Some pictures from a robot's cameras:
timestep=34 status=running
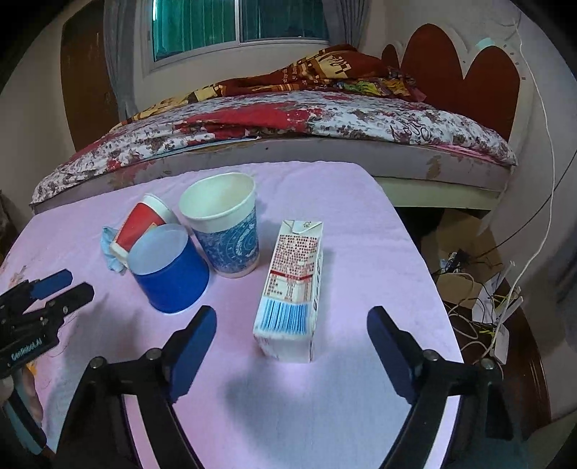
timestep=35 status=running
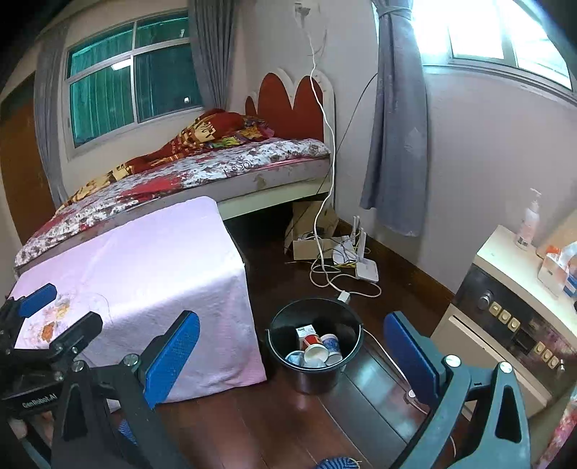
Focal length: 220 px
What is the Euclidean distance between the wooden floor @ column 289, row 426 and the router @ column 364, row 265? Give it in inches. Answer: 30.5 inches
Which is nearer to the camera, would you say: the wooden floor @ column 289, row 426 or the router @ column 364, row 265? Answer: The wooden floor
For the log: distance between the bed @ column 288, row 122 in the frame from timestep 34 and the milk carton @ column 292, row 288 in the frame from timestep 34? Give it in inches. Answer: 16.2 inches
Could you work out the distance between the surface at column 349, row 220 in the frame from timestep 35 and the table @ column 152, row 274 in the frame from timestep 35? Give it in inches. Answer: 43.5 inches
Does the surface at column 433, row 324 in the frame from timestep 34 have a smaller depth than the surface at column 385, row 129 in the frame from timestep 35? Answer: Yes
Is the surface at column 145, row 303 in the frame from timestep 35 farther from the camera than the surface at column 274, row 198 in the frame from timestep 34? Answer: Yes
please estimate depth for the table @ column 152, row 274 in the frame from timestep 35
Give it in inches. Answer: 17.1 inches
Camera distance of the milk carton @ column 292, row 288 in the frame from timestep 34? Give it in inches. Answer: 5.8 inches
